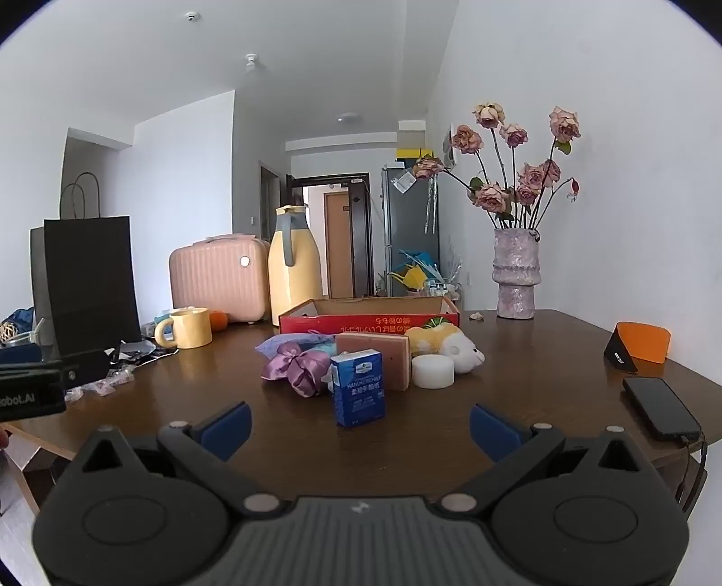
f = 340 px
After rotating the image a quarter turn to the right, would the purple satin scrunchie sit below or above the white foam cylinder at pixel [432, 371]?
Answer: above
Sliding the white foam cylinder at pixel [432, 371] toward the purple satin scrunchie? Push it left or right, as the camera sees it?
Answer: left
